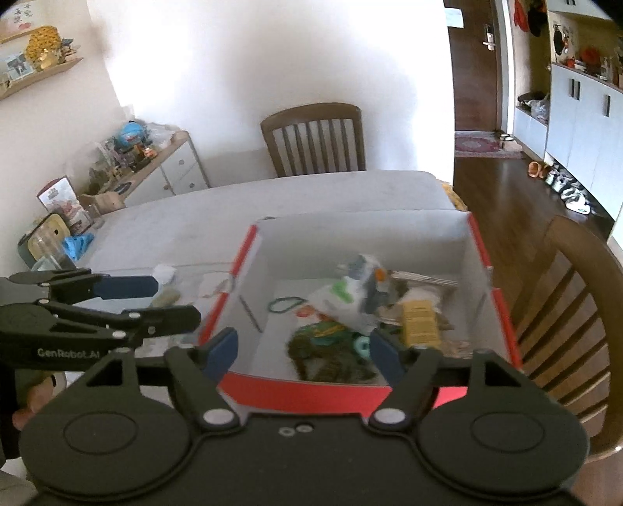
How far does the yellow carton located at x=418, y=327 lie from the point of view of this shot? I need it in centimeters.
It's about 26.0cm away.
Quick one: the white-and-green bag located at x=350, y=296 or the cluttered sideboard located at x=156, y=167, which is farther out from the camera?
Looks like the cluttered sideboard.
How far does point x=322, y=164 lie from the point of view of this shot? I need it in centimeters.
Its depth is about 131.2cm.
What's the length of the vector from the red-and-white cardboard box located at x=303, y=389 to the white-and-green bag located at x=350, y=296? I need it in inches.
Best guess: 4.6in.
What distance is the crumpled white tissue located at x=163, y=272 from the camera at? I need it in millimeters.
It's about 494mm away.
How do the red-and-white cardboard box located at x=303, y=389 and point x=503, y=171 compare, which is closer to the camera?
the red-and-white cardboard box located at x=303, y=389
